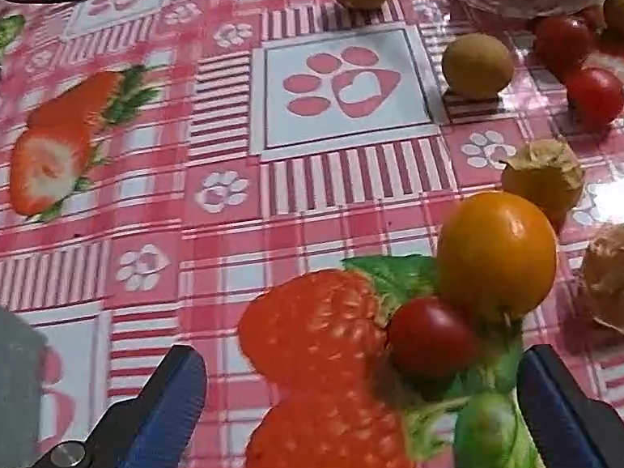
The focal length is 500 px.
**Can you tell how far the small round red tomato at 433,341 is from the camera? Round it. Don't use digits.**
twelve centimetres

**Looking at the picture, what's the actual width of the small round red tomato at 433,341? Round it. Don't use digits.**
two centimetres

